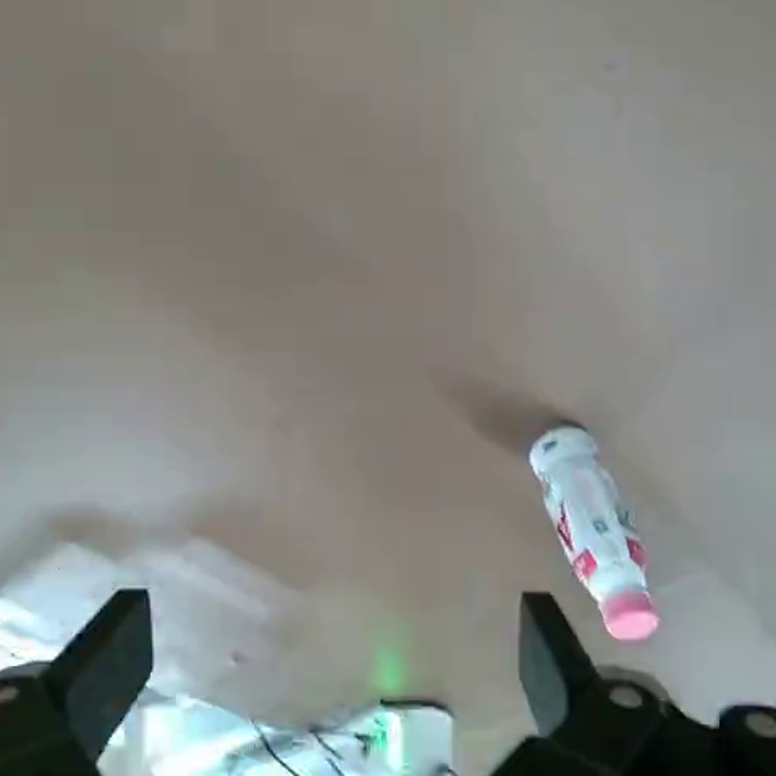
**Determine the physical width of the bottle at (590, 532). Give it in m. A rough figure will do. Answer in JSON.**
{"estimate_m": 0.07}

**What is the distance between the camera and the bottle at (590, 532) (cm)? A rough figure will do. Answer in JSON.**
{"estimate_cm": 54}

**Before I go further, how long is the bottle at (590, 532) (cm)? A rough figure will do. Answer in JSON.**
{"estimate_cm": 20}

